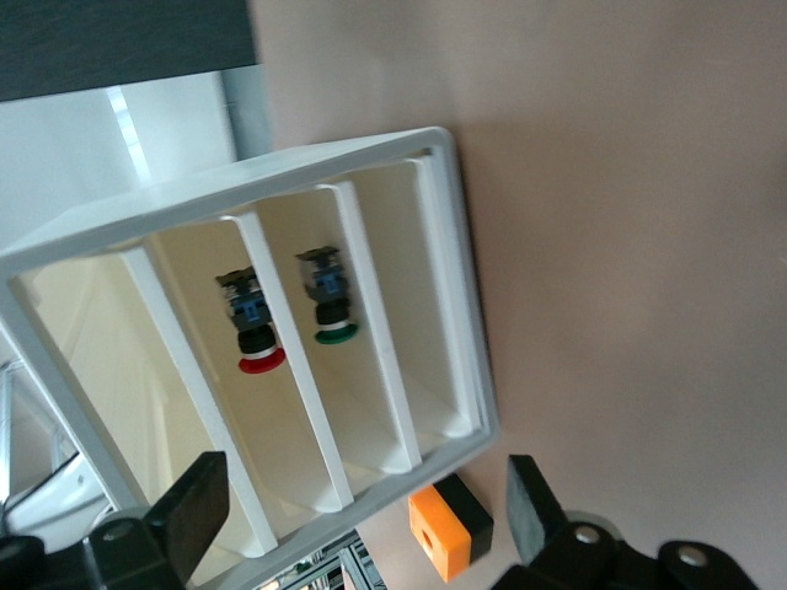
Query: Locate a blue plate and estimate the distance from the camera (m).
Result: I'd need a view that shows the blue plate, and this one doesn't.
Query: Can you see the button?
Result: yes
